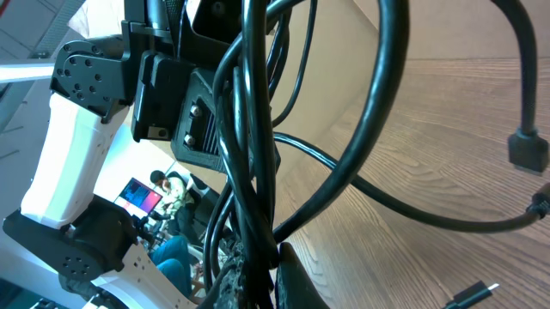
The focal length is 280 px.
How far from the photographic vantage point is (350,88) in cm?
95.9

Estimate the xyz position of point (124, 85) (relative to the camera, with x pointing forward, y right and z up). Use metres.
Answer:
(0.248, -0.133, 0.061)

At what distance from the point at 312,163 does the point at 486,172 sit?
0.540 m

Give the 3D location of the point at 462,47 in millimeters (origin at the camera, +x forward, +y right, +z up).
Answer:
(601, 412, 229)

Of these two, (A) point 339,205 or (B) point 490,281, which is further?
(A) point 339,205

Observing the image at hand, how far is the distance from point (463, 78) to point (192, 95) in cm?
62.5

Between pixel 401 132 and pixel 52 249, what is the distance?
2.181 ft

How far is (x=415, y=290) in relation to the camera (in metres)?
0.388

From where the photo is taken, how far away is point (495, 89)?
1.645 feet

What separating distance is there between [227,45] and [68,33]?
3.762 m

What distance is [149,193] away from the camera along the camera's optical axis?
2.854 meters

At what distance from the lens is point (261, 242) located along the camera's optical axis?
0.085 meters

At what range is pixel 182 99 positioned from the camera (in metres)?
0.188

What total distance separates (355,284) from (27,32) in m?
3.852

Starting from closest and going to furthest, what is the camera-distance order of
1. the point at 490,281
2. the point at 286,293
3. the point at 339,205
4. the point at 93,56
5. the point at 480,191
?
1. the point at 286,293
2. the point at 93,56
3. the point at 490,281
4. the point at 480,191
5. the point at 339,205

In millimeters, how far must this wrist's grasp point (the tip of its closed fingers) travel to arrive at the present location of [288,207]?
776

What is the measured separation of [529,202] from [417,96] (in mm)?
396

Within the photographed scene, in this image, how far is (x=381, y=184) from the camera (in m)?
0.583

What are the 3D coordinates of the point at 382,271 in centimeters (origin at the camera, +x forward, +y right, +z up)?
(44.9, 17.7, -19.2)

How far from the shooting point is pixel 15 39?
2851 mm

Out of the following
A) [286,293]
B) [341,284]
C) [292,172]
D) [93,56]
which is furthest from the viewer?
[292,172]

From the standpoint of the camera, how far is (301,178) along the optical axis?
91.4 cm

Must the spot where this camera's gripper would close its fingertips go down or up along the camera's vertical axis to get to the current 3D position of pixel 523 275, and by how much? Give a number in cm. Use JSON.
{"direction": "down", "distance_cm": 10.1}

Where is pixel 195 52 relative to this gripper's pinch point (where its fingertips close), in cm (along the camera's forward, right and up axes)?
(9.4, -5.2, 10.3)

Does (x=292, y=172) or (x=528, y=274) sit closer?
(x=528, y=274)

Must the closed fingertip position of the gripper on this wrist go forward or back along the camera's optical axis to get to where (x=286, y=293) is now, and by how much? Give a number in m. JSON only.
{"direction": "back", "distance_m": 0.034}

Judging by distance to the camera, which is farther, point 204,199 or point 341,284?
point 204,199
